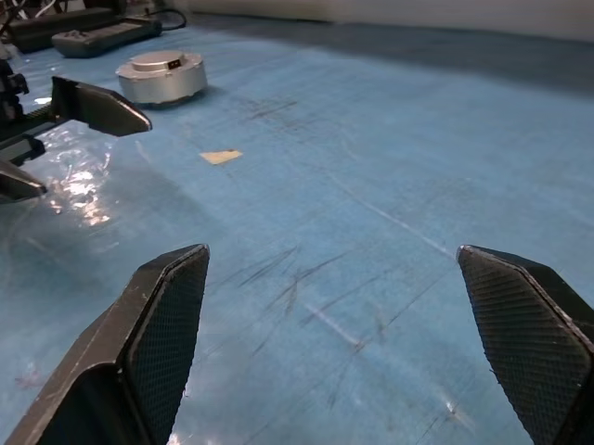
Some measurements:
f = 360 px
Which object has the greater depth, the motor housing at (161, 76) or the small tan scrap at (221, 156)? The motor housing
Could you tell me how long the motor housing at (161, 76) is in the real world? About 8.8 cm
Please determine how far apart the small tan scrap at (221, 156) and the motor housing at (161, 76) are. About 14.5 cm
